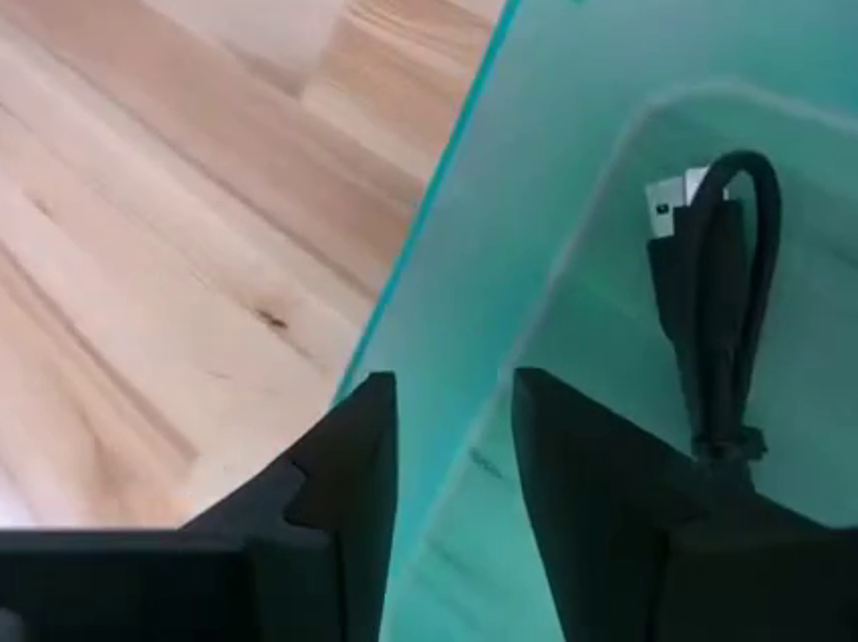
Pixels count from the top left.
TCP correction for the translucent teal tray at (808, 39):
75 millimetres to the right; 58 millimetres up.
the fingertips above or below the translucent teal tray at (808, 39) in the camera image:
Below.
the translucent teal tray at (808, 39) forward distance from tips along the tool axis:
45 millimetres.
